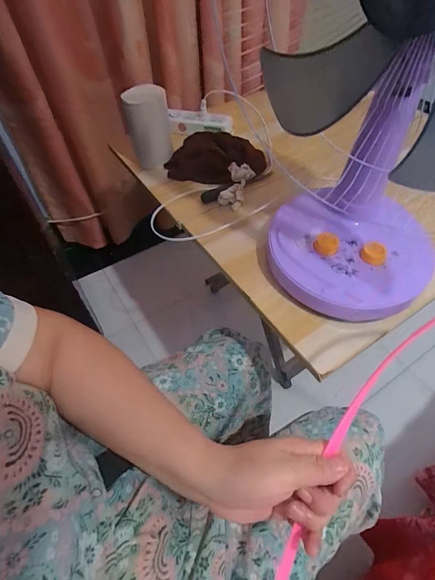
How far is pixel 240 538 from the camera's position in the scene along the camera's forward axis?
329mm

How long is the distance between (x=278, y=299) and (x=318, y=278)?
6.8cm

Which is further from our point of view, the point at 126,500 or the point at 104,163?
the point at 104,163

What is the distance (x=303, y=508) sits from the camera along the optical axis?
0.851 feet

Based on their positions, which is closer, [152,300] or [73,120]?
[73,120]

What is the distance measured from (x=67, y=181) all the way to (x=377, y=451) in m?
1.07

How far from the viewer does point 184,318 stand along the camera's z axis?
1187 mm

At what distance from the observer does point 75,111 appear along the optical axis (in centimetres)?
90.2

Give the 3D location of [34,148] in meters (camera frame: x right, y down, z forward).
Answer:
(-0.542, -0.420, 0.967)

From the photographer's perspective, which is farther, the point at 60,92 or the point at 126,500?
the point at 60,92

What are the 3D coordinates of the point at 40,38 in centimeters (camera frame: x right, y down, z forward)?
(-40.0, -56.8, 73.6)

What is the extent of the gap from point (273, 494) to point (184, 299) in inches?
38.49

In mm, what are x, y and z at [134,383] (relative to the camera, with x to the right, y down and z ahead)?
(-81, 91, 317)

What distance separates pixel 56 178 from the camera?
1.03 meters

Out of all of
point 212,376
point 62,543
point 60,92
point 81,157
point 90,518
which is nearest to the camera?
point 62,543

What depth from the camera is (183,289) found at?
3.968ft

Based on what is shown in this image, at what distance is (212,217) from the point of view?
0.60m

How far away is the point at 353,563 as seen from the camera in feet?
2.39

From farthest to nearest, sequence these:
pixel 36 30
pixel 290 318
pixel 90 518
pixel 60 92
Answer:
pixel 60 92 > pixel 36 30 > pixel 290 318 > pixel 90 518

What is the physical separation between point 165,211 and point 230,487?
1.559ft

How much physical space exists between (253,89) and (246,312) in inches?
26.17

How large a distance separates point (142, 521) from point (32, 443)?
127 millimetres

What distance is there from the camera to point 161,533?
295mm
